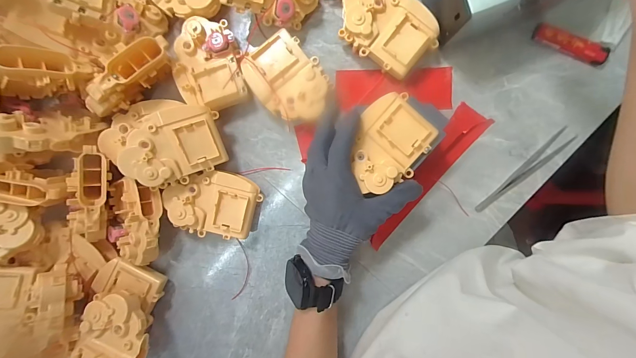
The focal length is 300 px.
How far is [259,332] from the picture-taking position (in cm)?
35.9

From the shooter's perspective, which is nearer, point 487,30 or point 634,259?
point 634,259

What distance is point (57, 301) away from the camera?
0.280 metres

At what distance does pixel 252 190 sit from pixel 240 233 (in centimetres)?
4.9

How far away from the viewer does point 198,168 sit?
0.309 metres

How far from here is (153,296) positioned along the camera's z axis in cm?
32.9

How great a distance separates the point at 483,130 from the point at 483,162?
3.6 centimetres

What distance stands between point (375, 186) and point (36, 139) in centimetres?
32.1

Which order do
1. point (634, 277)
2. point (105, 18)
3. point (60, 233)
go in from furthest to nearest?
1. point (60, 233)
2. point (105, 18)
3. point (634, 277)

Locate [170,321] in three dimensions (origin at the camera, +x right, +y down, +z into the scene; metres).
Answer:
(-0.183, 0.176, 0.366)

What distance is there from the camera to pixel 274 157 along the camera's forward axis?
346mm

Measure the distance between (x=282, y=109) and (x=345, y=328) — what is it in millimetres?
264

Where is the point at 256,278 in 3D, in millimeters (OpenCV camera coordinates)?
(-74, 119, 353)

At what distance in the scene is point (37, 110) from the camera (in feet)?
1.000

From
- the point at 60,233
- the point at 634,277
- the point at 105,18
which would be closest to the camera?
the point at 634,277

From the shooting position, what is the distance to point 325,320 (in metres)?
0.306

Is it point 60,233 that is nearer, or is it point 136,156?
point 136,156

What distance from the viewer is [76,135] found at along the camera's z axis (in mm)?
294

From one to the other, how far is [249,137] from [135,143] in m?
0.114

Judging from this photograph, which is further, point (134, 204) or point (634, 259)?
point (134, 204)

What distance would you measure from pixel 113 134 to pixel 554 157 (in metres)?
0.484

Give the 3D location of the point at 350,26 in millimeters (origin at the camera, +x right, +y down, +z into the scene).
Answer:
(33, -156, 303)

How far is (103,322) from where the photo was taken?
293mm
